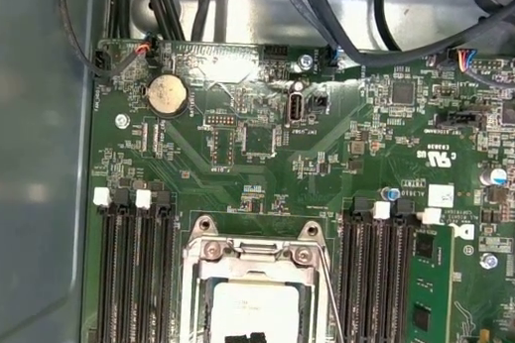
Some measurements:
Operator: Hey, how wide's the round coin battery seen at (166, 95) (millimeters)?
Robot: 22 mm
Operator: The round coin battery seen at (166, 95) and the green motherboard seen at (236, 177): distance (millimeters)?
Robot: 55 mm
